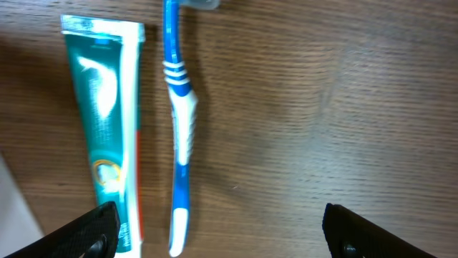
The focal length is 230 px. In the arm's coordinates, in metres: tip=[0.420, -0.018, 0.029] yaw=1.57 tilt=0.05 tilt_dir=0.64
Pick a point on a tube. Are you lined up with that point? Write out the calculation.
Tube: pixel (104, 41)
Spot straight below the gripper: (224, 159)
Offset right in the picture: about -0.050 m
Offset up in the picture: about 0.062 m
Picture right, in the arm's axes = (cos(yaw), sin(yaw)) = (cos(1.57), sin(1.57)) = (0.001, 1.000)
Picture up, in the arm's axes = (-sin(yaw), cos(yaw)) = (-1.000, 0.001)
Move = offset right * picture right + offset up * picture up = -0.050 * (0.001, 1.000) + 0.062 * (-1.000, 0.001) = (-0.062, -0.050) m
New position = tip + move = (0.420, -0.018) + (-0.062, -0.050) = (0.358, -0.068) m
Distance to move = sqrt((-0.062)^2 + (-0.050)^2) = 0.080 m
Lined up (within 0.02 m)? 0.080 >= 0.02, so no
